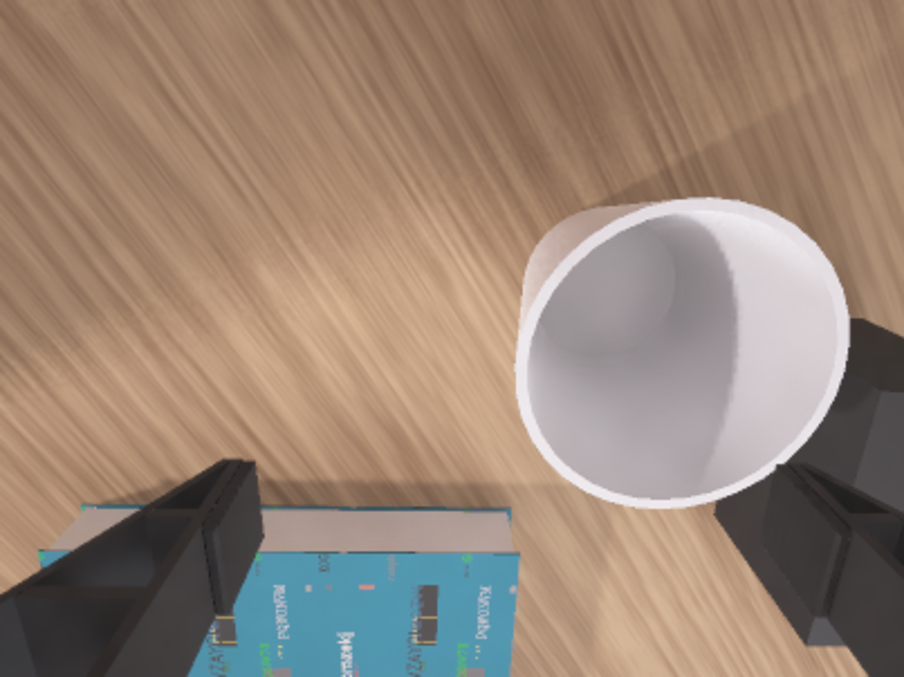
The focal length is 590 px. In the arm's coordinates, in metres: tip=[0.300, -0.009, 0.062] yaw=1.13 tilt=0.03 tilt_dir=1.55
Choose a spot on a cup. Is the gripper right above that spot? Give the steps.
Cup: pixel (676, 348)
Going straight down, the gripper lands at: (469, 276)
Error right in the picture: about 0.075 m
Error up in the picture: about -0.021 m
Picture right, in the arm's axes = (cos(yaw), sin(yaw)) = (cos(1.13), sin(1.13)) = (0.427, 0.904)
Picture up, in the arm's axes = (-sin(yaw), cos(yaw)) = (-0.904, 0.427)
Move = error right * picture right + error up * picture up = 0.075 * (0.427, 0.904) + (-0.021) * (-0.904, 0.427) = (0.051, 0.059) m
Target = tip + move = (0.300, -0.009) + (0.051, 0.059) = (0.351, 0.050) m
Length of the move = sqrt(0.051^2 + 0.059^2) = 0.078 m
Lined up (within 0.02 m)? 0.078 >= 0.02, so no
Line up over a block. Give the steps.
Block: pixel (891, 451)
Going straight down, the gripper lands at: (469, 276)
Error right in the picture: about 0.121 m
Error up in the picture: about -0.035 m
Picture right, in the arm's axes = (cos(yaw), sin(yaw)) = (cos(1.13), sin(1.13)) = (0.427, 0.904)
Picture up, in the arm's axes = (-sin(yaw), cos(yaw)) = (-0.904, 0.427)
Move = error right * picture right + error up * picture up = 0.121 * (0.427, 0.904) + (-0.035) * (-0.904, 0.427) = (0.083, 0.094) m
Target = tip + move = (0.300, -0.009) + (0.083, 0.094) = (0.383, 0.085) m
Length of the move = sqrt(0.083^2 + 0.094^2) = 0.125 m
Lined up before the move (within 0.02 m)? 0.125 >= 0.02, so no
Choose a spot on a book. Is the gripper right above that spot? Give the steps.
Book: pixel (353, 633)
Going straight down, the gripper lands at: (469, 276)
Error right in the picture: about -0.047 m
Error up in the picture: about -0.143 m
Picture right, in the arm's axes = (cos(yaw), sin(yaw)) = (cos(1.13), sin(1.13)) = (0.427, 0.904)
Picture up, in the arm's axes = (-sin(yaw), cos(yaw)) = (-0.904, 0.427)
Move = error right * picture right + error up * picture up = -0.047 * (0.427, 0.904) + (-0.143) * (-0.904, 0.427) = (0.109, -0.104) m
Target = tip + move = (0.300, -0.009) + (0.109, -0.104) = (0.409, -0.113) m
Length of the move = sqrt(0.109^2 + (-0.104)^2) = 0.151 m
Lined up (within 0.02 m)? 0.151 >= 0.02, so no
